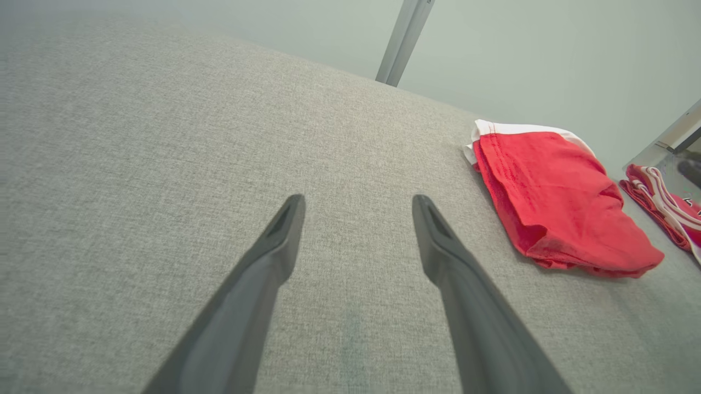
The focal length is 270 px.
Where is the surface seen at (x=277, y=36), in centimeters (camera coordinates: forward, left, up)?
(64.7, 18.5, 36.8)

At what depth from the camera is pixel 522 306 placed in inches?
7.26

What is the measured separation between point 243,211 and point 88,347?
0.09m

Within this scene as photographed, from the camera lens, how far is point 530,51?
27.26 inches

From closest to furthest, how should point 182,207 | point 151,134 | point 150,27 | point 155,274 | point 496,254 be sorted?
point 155,274 < point 182,207 < point 151,134 < point 496,254 < point 150,27

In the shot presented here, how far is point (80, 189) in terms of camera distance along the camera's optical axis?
0.14 meters

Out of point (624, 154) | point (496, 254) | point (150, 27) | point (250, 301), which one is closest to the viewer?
point (250, 301)

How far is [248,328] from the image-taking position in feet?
0.21

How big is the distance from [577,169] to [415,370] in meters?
0.24

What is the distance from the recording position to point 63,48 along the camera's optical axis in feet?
0.77

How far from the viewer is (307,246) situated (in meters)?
0.17

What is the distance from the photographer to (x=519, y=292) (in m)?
0.19

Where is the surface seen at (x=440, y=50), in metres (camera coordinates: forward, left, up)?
(0.693, -0.227, 0.354)

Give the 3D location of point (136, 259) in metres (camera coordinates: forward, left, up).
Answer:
(0.131, 0.111, -0.038)

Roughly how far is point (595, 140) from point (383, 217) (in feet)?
3.46

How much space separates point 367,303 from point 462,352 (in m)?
0.10

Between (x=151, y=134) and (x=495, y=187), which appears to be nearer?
(x=151, y=134)

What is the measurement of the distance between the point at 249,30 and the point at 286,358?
2.368 feet

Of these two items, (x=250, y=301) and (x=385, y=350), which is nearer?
(x=250, y=301)

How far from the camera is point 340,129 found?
0.26 meters

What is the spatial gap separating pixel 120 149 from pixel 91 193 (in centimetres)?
3.8

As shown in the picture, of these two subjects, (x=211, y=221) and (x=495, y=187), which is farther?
(x=495, y=187)

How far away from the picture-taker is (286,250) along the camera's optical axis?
0.08 meters
